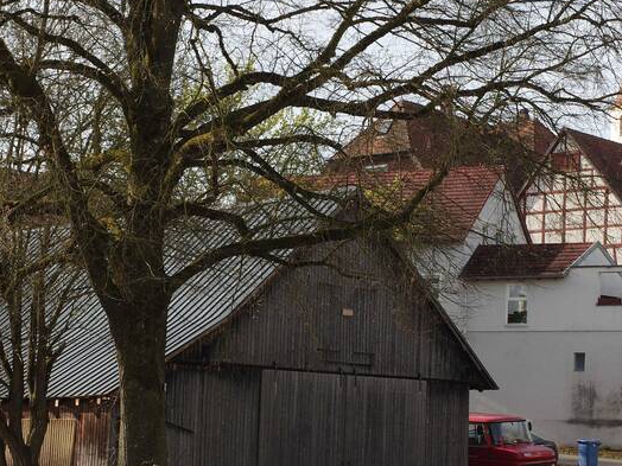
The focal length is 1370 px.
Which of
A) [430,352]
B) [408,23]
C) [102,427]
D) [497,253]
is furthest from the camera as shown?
[430,352]

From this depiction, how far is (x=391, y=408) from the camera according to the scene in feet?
96.5

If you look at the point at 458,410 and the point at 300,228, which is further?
the point at 458,410

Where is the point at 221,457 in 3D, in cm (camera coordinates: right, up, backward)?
(-168, -419, -2556)

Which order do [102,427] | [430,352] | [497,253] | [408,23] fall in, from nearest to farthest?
[408,23] < [497,253] < [102,427] < [430,352]

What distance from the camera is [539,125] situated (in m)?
15.8

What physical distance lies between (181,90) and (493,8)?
4.66 metres

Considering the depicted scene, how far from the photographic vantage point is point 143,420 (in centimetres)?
1659

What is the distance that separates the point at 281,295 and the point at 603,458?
2615 centimetres

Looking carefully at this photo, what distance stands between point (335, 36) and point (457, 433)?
56.8 feet

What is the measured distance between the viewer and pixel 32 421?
2247 cm

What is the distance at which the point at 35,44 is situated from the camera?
51.2 feet

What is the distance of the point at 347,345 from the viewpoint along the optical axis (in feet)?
93.4

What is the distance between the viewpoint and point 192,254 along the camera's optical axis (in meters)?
17.3

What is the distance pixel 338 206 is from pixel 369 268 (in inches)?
433

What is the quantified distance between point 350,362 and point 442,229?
1201cm

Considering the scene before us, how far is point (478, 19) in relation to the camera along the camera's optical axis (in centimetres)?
1510

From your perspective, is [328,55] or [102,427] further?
[102,427]

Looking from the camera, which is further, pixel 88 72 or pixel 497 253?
pixel 497 253

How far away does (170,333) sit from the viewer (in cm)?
2536

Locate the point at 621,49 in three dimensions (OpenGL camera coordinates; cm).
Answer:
(356, 211, -1563)

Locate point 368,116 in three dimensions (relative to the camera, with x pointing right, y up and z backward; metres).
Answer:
(0.64, 1.28, -15.12)

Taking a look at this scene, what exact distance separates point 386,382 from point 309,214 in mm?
12664
